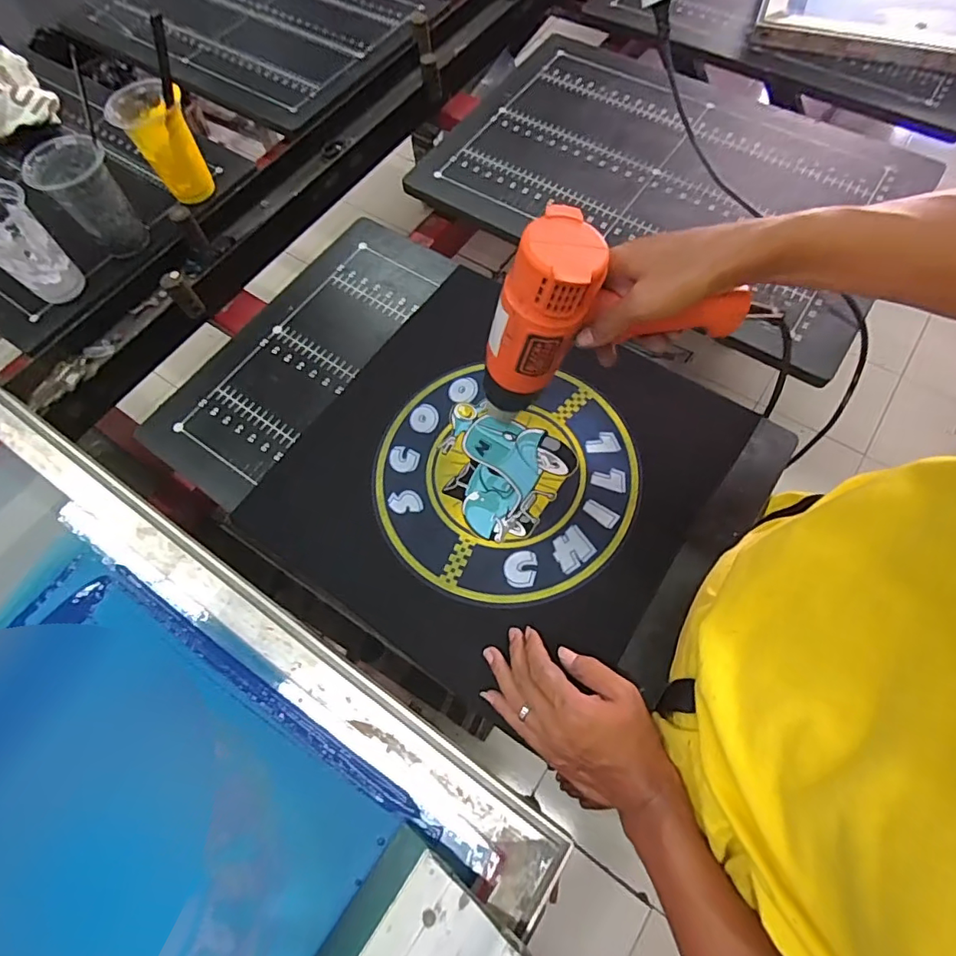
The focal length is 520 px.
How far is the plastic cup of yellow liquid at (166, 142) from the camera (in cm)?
68.0
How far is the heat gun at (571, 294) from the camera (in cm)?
41.1
